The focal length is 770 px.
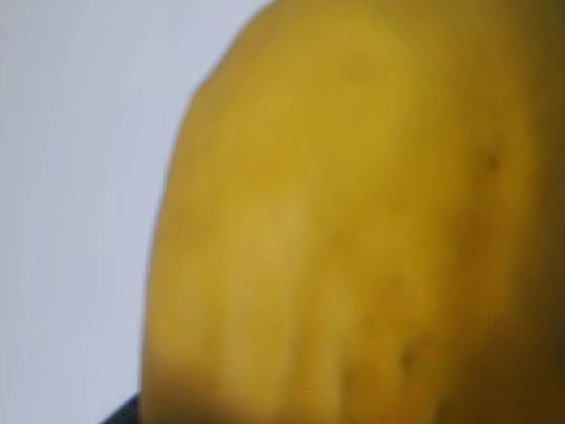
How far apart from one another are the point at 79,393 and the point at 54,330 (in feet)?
0.118

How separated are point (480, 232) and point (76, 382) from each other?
378 millimetres

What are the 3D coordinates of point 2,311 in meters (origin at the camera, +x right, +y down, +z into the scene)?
(-0.151, 0.055, 0.444)

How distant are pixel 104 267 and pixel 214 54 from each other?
12.6cm

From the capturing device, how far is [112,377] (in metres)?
0.406

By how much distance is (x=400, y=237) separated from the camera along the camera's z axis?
0.256 feet

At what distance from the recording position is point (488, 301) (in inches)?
3.08

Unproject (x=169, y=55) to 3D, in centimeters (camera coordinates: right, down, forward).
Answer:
(-4.7, -6.6, 33.9)

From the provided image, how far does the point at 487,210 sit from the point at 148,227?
301 millimetres

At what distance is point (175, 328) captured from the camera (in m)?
0.089

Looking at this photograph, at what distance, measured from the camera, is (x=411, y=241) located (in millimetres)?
78

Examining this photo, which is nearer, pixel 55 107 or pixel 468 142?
pixel 468 142

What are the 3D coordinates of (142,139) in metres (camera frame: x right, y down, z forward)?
(-0.062, -0.032, 0.358)

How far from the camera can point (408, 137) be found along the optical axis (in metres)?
0.079

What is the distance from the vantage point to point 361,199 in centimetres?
7.9

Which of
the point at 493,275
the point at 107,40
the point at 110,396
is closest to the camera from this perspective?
the point at 493,275

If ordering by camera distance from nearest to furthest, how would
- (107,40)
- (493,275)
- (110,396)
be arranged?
(493,275)
(107,40)
(110,396)

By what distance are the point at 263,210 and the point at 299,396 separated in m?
0.020

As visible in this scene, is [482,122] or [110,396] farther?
[110,396]

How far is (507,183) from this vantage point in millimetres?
79

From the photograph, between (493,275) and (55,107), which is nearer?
(493,275)

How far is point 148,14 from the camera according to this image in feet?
1.117

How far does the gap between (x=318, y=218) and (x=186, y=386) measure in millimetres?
25
